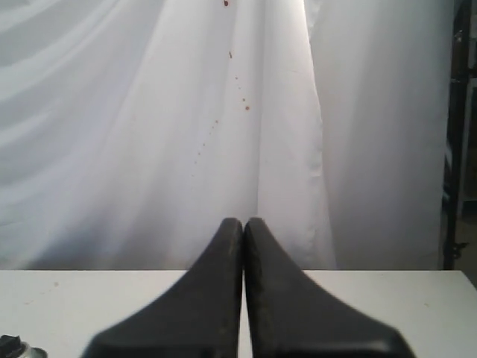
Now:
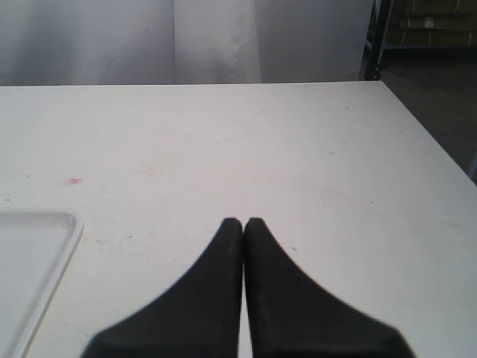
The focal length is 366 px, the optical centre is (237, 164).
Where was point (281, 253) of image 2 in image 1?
on the gripper
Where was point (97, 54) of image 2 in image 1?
[189, 239]
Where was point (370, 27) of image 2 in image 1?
[440, 210]
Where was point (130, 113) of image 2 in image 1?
hidden
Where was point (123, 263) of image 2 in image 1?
out of view
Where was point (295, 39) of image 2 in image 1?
[367, 222]
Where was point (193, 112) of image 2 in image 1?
hidden
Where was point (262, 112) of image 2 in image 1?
hidden
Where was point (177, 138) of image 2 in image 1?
hidden
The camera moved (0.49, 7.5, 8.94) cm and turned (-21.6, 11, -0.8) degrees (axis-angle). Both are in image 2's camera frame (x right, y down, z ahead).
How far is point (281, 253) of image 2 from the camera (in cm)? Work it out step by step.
Same point in image 1: it moves with the camera, so can't triangulate
Estimated depth ≈ 9.2 cm
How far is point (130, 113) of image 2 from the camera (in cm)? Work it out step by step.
Same point in image 1: hidden, so can't triangulate
Estimated depth ≈ 57.9 cm
